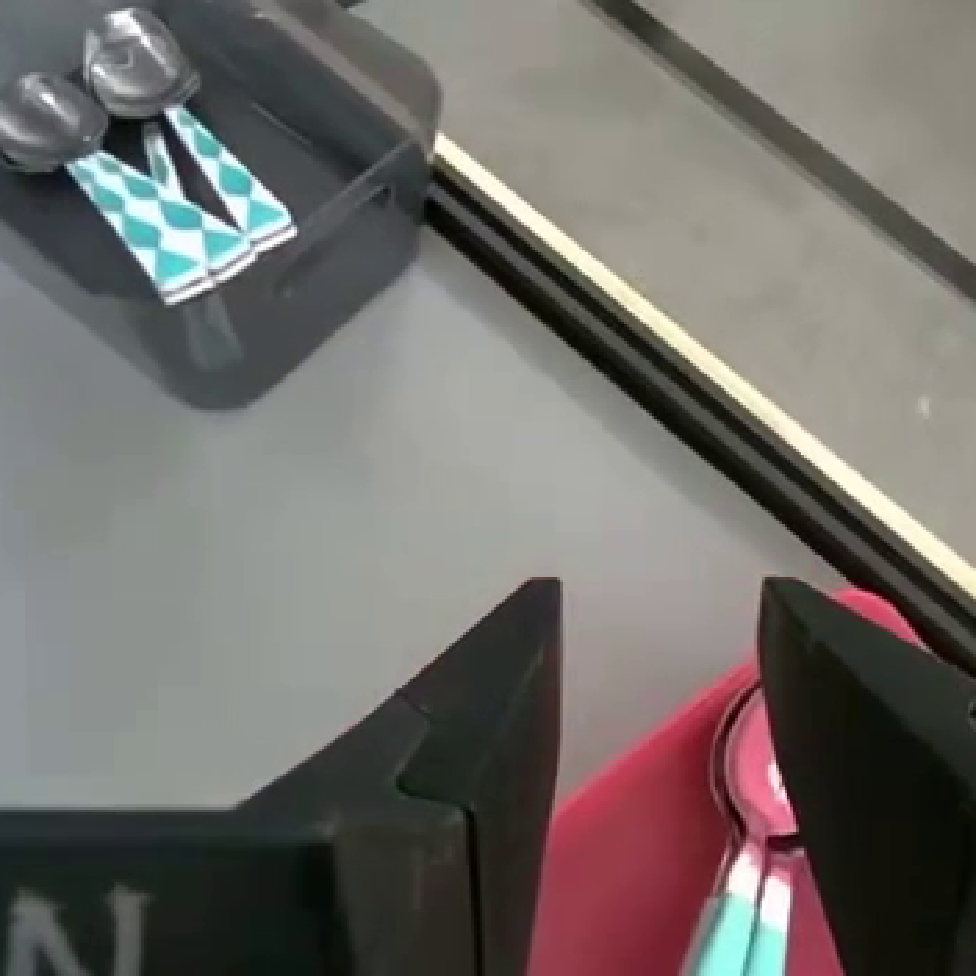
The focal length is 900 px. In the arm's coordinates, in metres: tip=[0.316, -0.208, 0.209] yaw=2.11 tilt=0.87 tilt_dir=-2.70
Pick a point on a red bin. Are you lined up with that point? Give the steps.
Red bin: at (616, 852)
Spot straight below the gripper: (558, 837)
Error right in the picture ≈ 0.019 m
Error up in the picture ≈ -0.004 m
Picture right, in the arm's axes = (cos(yaw), sin(yaw)) = (cos(2.11), sin(2.11)) = (-0.513, 0.858)
Picture up, in the arm's axes = (-sin(yaw), cos(yaw)) = (-0.858, -0.513)
Move = error right × picture right + error up × picture up = 0.019 × (-0.513, 0.858) + (-0.004) × (-0.858, -0.513) = (-0.006, 0.018) m
New position = tip + move = (0.316, -0.208) + (-0.006, 0.018) = (0.310, -0.190) m
Distance to move = √((-0.006)² + 0.018²) = 0.019 m
Lined up (within 0.02 m)? 0.019 < 0.02, so yes
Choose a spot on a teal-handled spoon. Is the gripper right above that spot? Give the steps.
Teal-handled spoon: at (738, 916)
Spot straight below the gripper: (558, 837)
Error right in the picture ≈ 0.051 m
Error up in the picture ≈ -0.024 m
Picture right, in the arm's axes = (cos(yaw), sin(yaw)) = (cos(2.11), sin(2.11)) = (-0.513, 0.858)
Picture up, in the arm's axes = (-sin(yaw), cos(yaw)) = (-0.858, -0.513)
Move = error right × picture right + error up × picture up = 0.051 × (-0.513, 0.858) + (-0.024) × (-0.858, -0.513) = (-0.006, 0.056) m
New position = tip + move = (0.316, -0.208) + (-0.006, 0.056) = (0.310, -0.152) m
Distance to move = √((-0.006)² + 0.056²) = 0.056 m
Lined up (within 0.02 m)? 0.056 ≥ 0.02, so no
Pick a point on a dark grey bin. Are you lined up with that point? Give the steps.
Dark grey bin: at (311, 242)
Spot straight below the gripper: (558, 837)
Error right in the picture ≈ -0.091 m
Error up in the picture ≈ 0.170 m
Picture right, in the arm's axes = (cos(yaw), sin(yaw)) = (cos(2.11), sin(2.11)) = (-0.513, 0.858)
Picture up, in the arm's axes = (-sin(yaw), cos(yaw)) = (-0.858, -0.513)
Move = error right × picture right + error up × picture up = -0.091 × (-0.513, 0.858) + 0.170 × (-0.858, -0.513) = (-0.099, -0.165) m
New position = tip + move = (0.316, -0.208) + (-0.099, -0.165) = (0.217, -0.373) m
Distance to move = √((-0.099)² + (-0.165)²) = 0.192 m
Lined up (within 0.02 m)? 0.192 ≥ 0.02, so no
